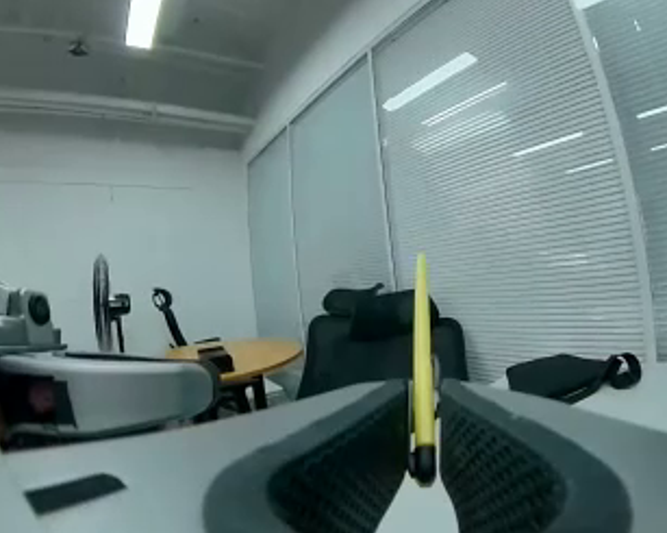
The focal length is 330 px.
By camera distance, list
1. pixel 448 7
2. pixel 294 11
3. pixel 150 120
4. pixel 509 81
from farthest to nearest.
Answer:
pixel 150 120 > pixel 294 11 > pixel 448 7 > pixel 509 81

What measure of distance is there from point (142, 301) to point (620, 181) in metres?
3.56

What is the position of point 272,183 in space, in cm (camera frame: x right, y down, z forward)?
(-52.8, -68.3, 277.9)

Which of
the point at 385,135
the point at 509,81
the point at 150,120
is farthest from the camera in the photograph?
the point at 150,120

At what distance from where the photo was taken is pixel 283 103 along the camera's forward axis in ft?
8.35

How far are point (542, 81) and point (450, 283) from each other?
83.4cm

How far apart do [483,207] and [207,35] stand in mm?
3181

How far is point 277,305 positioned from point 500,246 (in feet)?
7.01

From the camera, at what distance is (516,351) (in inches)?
40.20

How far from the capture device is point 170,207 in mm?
3193

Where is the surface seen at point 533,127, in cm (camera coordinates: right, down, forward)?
(63.9, -45.6, 87.4)

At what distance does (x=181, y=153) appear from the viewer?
10.678 ft

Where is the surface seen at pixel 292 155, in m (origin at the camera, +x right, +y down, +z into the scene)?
(-0.332, -0.819, 2.430)

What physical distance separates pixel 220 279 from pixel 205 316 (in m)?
0.38

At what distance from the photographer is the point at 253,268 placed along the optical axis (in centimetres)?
334.1

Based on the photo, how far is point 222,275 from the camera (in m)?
3.34

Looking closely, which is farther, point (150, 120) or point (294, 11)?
point (150, 120)

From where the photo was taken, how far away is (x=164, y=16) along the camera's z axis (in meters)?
2.48

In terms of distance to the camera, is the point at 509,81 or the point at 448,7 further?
the point at 448,7

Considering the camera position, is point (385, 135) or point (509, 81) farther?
point (385, 135)

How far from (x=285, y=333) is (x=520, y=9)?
8.600 feet

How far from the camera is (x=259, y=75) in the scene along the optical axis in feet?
10.00

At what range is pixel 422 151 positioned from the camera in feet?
4.32
